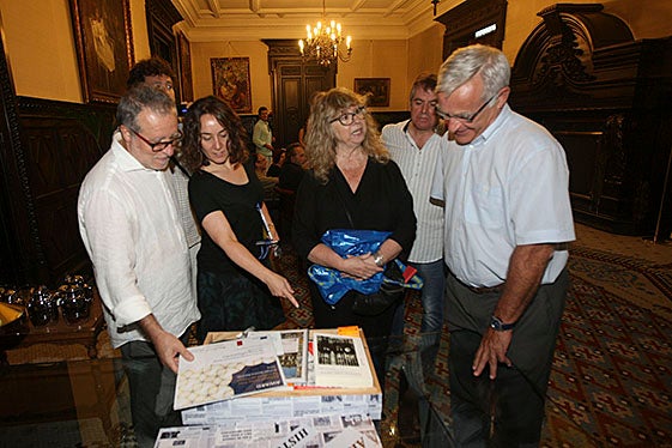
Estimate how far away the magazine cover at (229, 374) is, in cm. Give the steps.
Edges: (174, 394), (282, 369)
Actual size ≈ 28.7 cm
Apparent size = √((282 - 174)² + (394 - 369)²) = 111 px
Focal length ≈ 400 px
Depth = focal length × actual size / apparent size = 400 × 28.7 / 111 = 103.4 cm
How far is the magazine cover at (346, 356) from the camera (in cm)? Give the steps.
Edges: (312, 362), (369, 362)
Actual size ≈ 15.6 cm
Apparent size = 369 - 312 = 57 px
Depth = focal length × actual size / apparent size = 400 × 15.6 / 57 = 109.5 cm
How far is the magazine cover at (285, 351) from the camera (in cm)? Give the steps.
Edges: (245, 336), (308, 336)
Actual size ≈ 17.5 cm
Apparent size = 308 - 245 = 63 px
Depth = focal length × actual size / apparent size = 400 × 17.5 / 63 = 111.1 cm
